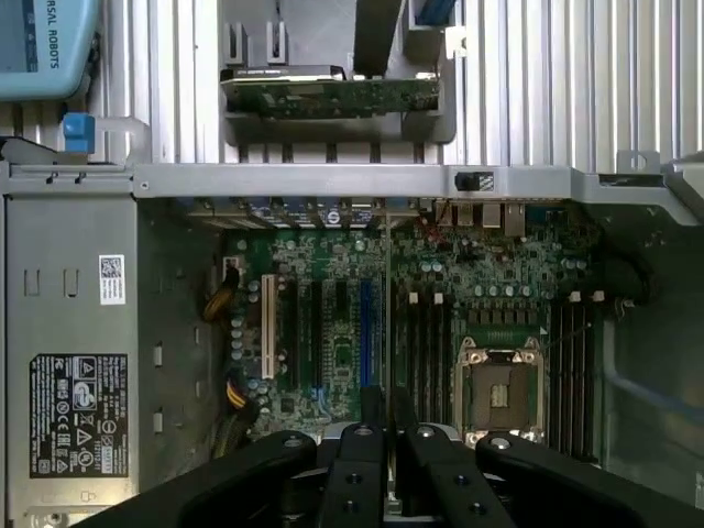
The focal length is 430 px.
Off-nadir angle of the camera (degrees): 2
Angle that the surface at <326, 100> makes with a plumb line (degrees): 3
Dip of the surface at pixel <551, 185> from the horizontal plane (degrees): 2
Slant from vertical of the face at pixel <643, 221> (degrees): 4
